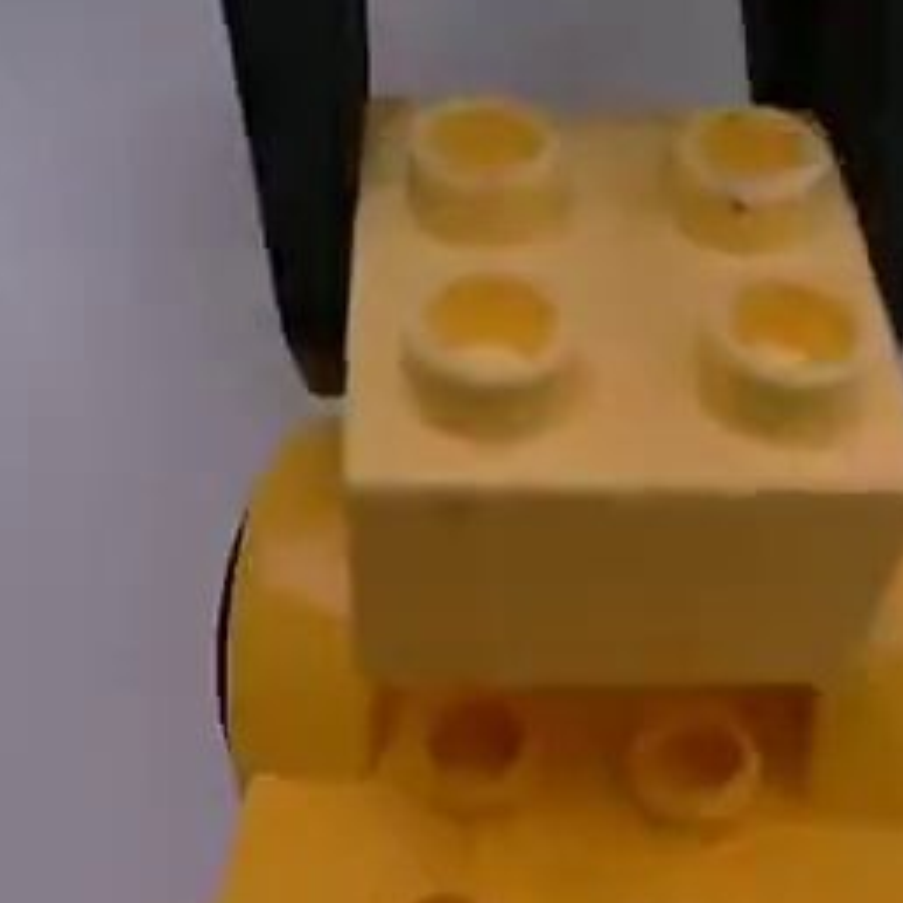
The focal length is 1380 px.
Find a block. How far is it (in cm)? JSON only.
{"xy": [638, 463], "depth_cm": 7.3}
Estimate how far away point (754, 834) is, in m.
0.098
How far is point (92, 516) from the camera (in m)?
0.151
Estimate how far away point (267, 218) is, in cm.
8.6
